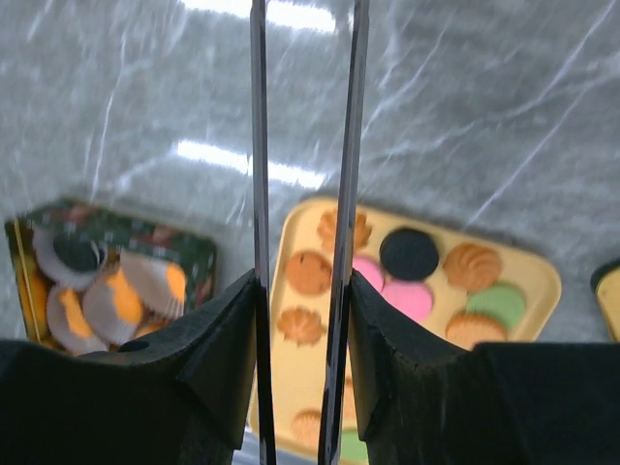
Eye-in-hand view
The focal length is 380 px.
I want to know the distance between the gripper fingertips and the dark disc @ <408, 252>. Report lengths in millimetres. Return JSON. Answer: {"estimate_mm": 167}
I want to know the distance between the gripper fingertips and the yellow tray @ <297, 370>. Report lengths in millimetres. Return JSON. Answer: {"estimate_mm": 269}
